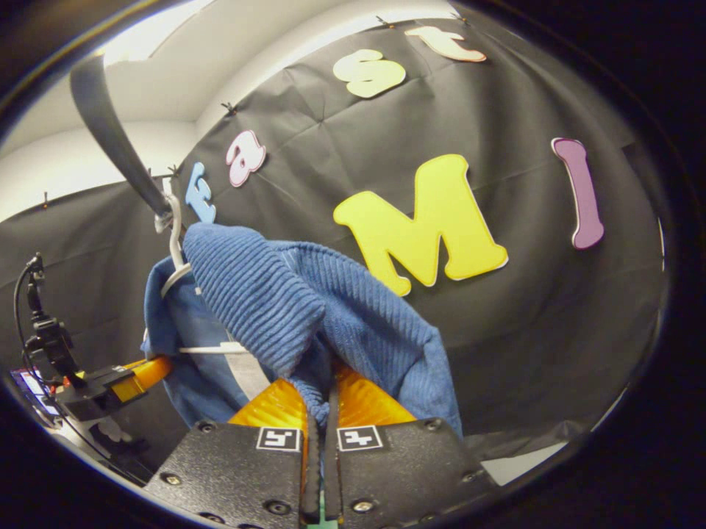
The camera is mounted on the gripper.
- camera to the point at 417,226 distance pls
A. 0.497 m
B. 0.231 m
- A
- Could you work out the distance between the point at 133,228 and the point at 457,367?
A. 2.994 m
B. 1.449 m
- B
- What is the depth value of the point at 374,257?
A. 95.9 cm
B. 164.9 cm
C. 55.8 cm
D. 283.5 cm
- C
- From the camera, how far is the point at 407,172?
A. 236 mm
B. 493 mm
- B
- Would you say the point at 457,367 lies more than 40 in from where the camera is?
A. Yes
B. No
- B
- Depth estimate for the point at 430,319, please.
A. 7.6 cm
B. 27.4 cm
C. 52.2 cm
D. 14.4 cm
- C
